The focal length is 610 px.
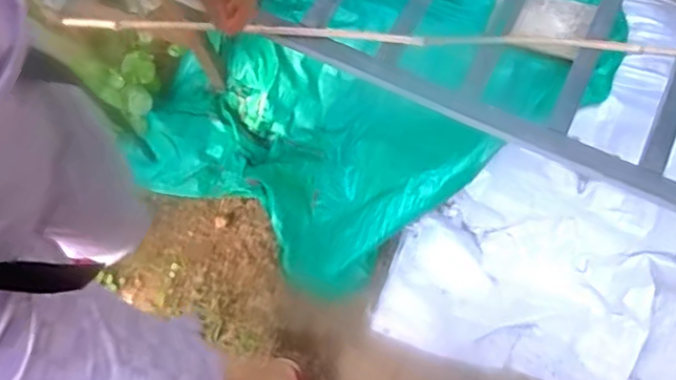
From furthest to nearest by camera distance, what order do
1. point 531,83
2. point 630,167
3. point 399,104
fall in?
point 399,104 > point 531,83 > point 630,167

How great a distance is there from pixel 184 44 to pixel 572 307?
974 millimetres

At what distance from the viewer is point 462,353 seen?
1.20 meters

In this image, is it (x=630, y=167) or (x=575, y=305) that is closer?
(x=630, y=167)

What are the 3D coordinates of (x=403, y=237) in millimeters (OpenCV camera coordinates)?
(138, 96, 1265)

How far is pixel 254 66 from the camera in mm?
1298

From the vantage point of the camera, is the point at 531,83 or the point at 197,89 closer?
the point at 531,83

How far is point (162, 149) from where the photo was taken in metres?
1.32

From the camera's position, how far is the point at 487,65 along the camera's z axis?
1.04 m

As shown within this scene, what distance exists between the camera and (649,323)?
44.82 inches

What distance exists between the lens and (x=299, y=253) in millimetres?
1257

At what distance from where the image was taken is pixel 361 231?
1.17 m

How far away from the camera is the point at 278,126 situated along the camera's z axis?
130.9cm

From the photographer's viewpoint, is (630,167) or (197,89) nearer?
(630,167)

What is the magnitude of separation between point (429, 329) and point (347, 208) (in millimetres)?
287

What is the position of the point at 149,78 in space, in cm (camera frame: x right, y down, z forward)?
(-42.1, -25.4, 135.3)

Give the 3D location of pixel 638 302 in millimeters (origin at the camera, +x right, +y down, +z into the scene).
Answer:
(539, 199, 1091)

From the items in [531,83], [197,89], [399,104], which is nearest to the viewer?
[531,83]

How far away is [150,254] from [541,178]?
78.4 centimetres

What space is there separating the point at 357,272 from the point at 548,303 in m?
0.38

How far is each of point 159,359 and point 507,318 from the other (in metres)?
0.74

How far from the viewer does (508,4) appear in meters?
1.12

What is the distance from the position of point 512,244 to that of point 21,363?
3.024 feet
